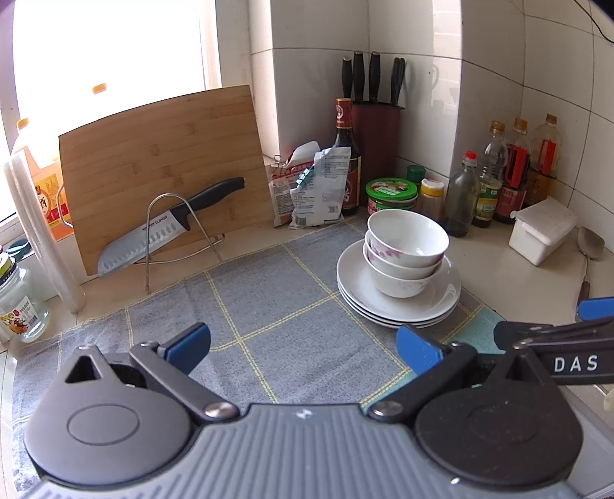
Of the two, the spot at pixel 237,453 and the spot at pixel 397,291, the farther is the spot at pixel 397,291.
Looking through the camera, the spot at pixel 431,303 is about 361 millimeters away.
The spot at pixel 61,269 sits 352 millimeters from the camera.
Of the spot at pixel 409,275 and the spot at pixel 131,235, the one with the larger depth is the spot at pixel 131,235.
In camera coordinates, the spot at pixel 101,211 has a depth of 372 millimeters.
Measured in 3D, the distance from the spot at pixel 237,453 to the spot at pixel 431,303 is 372 millimeters.
